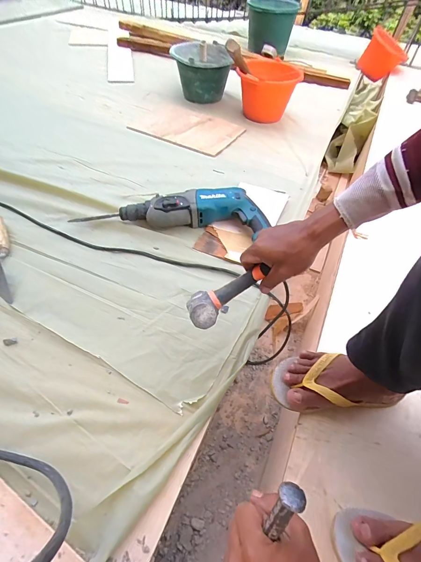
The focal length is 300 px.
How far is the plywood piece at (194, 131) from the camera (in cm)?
115.8
